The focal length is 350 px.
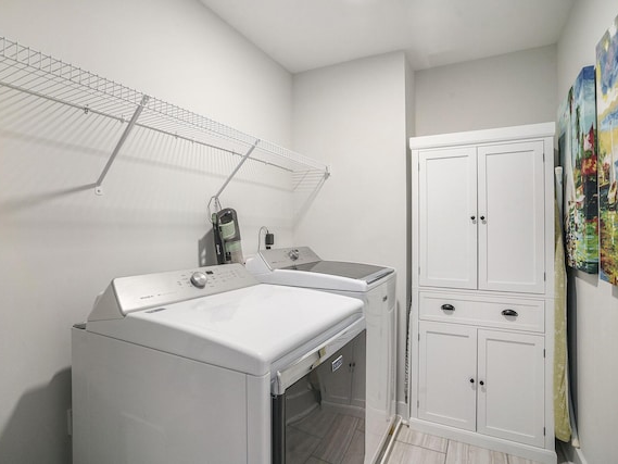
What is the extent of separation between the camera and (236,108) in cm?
224

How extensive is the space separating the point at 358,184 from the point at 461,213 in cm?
76

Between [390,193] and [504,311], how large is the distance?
3.50ft

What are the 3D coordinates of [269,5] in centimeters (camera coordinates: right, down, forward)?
(-23, -132, 203)

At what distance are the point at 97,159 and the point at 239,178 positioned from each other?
937 millimetres

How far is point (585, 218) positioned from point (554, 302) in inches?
27.3

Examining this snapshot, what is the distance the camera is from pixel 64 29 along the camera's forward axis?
50.9 inches

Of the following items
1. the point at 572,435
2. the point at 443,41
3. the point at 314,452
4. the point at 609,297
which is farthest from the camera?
the point at 443,41

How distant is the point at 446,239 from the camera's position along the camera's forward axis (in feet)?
7.82

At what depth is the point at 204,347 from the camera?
923 millimetres

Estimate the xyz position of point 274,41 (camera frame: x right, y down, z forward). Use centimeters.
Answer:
(-24, -133, 243)

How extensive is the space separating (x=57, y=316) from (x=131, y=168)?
2.26 feet

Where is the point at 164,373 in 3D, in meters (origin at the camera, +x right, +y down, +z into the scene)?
(-0.42, 0.41, 0.99)

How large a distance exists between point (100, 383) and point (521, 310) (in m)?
2.28

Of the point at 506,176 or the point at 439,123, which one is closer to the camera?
the point at 506,176

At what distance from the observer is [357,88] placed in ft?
8.92

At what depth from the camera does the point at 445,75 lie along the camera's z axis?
2861mm

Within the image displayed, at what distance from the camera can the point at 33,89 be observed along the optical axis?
3.97ft

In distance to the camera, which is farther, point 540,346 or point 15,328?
point 540,346

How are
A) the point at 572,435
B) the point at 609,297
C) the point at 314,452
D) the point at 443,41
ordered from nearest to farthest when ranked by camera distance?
the point at 314,452 < the point at 609,297 < the point at 572,435 < the point at 443,41

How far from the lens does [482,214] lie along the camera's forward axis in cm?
229

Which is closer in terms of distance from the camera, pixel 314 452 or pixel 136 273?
pixel 314 452

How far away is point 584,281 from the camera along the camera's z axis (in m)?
1.88
